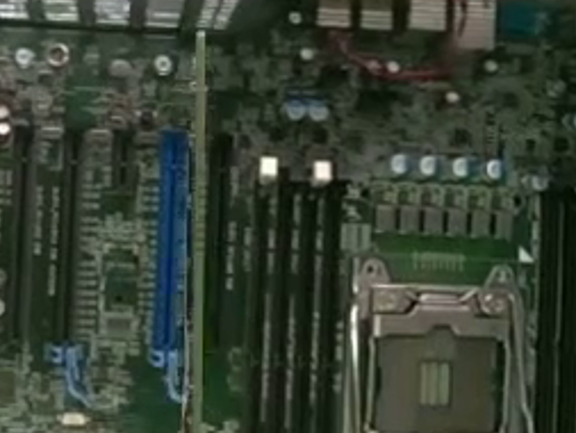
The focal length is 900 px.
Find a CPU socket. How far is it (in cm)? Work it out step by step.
Position in the image: (435, 409)
Edge pixels: (347, 380), (525, 383)
Apparent span = √((525 − 347)² + (383 − 380)²) = 178 px
Real span ≈ 7.9 cm
Distance from the camera = focal length × real span / apparent span = 900 × 7.9 / 178 = 39.9 cm
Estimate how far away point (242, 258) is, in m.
0.378
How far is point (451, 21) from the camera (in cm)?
35.7
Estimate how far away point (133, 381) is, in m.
0.375
